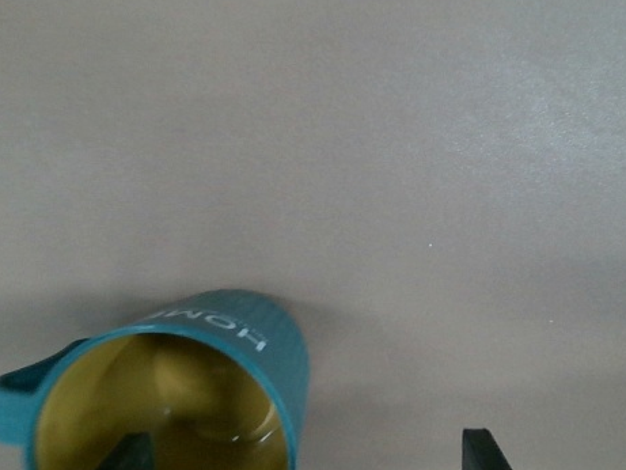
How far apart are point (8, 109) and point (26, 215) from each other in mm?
47

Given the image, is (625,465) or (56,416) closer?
(56,416)

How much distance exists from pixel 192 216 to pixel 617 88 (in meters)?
0.195

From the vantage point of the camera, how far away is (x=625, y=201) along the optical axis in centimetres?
22.6

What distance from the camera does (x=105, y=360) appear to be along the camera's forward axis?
190 mm

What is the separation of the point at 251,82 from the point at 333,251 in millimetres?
82

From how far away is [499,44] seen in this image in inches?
8.88

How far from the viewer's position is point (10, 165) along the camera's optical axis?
237 millimetres

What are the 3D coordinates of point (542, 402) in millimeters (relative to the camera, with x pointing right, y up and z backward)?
(105, -76, -231)

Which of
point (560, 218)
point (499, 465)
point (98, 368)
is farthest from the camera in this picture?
point (560, 218)

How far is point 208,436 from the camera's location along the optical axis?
0.757ft

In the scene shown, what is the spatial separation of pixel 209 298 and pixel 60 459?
7.5 centimetres

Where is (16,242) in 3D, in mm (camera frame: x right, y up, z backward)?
(-131, -3, -239)

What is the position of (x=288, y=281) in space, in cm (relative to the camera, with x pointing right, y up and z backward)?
(-1.1, -2.1, -23.4)

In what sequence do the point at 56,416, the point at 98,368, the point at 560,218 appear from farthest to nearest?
1. the point at 560,218
2. the point at 98,368
3. the point at 56,416

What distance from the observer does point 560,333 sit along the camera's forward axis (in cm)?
22.9

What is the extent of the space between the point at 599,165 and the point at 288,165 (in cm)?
13.8

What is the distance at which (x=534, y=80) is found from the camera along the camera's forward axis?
0.740 feet

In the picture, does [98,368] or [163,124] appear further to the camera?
[163,124]

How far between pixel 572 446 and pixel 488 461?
0.138 meters

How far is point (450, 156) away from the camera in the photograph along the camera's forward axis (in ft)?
0.751

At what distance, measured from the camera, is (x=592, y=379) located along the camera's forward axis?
0.753 feet

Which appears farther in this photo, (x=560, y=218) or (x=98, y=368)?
(x=560, y=218)
